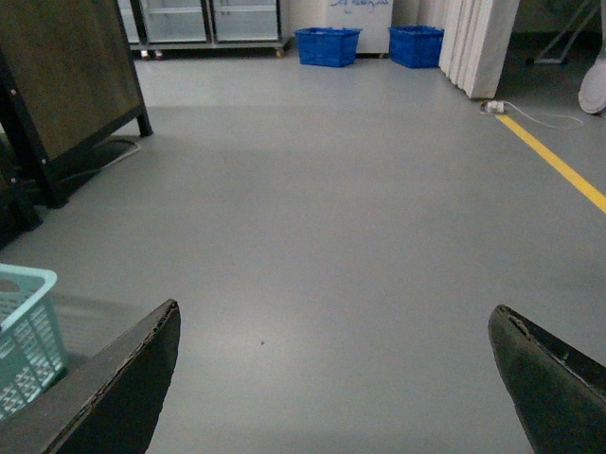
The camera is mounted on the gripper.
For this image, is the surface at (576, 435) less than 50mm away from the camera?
No

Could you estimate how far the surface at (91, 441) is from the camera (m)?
The camera is 0.064m from the surface at (91, 441).

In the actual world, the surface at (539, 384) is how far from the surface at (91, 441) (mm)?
About 89mm apart.

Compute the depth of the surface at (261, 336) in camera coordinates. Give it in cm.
I'd say 75.0cm.

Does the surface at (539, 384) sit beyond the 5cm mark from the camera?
Yes

